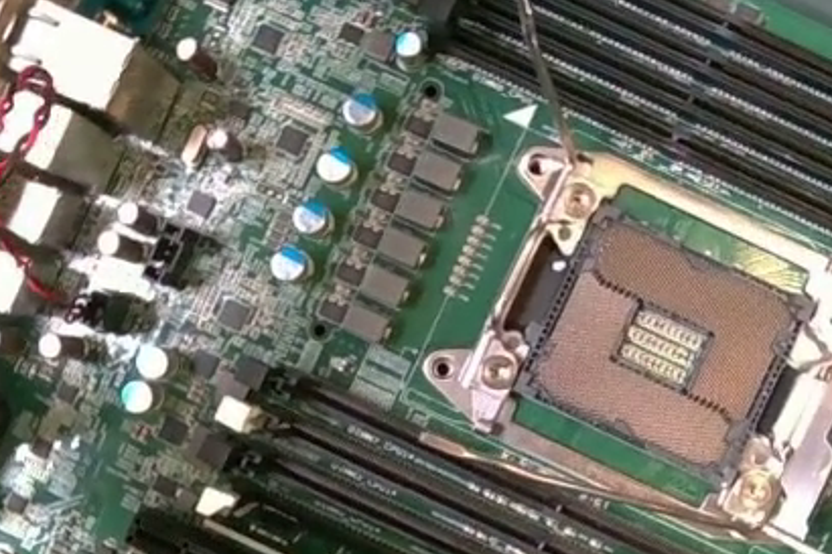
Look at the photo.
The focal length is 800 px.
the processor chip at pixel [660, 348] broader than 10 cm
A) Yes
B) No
B) No
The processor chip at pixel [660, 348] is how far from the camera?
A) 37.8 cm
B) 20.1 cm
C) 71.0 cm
B) 20.1 cm
